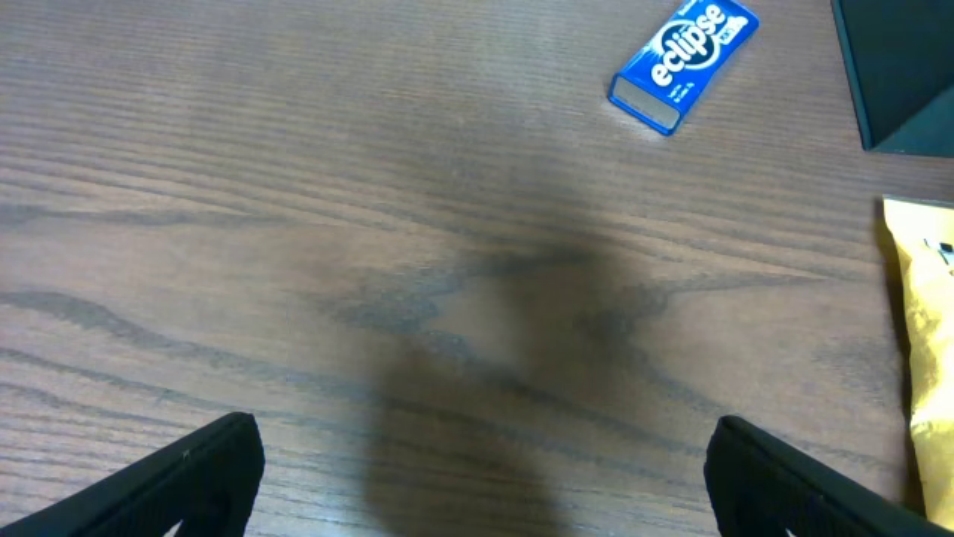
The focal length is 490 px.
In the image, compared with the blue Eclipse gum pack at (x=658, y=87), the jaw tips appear lower.
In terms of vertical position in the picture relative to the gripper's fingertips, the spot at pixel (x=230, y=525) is further down.
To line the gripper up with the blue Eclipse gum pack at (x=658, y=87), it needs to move 8cm right.
